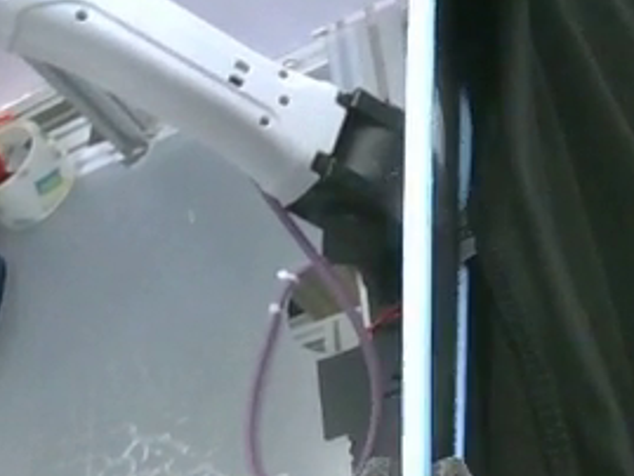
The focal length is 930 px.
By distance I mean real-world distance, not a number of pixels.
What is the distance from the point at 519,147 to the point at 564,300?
0.034 m

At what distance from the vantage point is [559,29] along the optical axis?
0.707ft

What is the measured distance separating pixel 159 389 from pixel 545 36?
22.56 inches

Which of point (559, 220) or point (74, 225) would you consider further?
point (74, 225)

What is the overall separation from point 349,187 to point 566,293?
365 mm

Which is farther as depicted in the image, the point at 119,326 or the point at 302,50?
the point at 302,50

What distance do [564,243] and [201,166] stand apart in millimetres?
682

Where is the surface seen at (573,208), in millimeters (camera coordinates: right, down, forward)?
(58, -7, 208)

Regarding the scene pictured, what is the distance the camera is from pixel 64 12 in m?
0.518

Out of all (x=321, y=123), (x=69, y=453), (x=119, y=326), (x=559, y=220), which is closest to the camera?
(x=559, y=220)

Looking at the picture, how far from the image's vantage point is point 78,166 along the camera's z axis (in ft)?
3.145

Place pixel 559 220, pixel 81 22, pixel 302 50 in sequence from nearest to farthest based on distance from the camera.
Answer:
pixel 559 220 → pixel 81 22 → pixel 302 50

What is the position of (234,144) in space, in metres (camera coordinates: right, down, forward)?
(-0.047, -0.053, 0.564)

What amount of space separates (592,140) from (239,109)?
35.0 cm

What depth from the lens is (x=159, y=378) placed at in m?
0.744

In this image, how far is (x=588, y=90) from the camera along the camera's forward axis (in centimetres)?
21.7

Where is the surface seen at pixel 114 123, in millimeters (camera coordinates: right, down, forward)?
(-185, -102, 907)

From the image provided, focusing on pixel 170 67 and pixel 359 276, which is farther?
pixel 359 276

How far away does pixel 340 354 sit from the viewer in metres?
0.664

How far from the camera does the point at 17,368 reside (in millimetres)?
837

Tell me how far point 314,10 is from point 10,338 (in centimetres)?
40.1

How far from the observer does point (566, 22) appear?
21.6 centimetres

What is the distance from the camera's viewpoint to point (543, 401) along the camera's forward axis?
0.188 metres
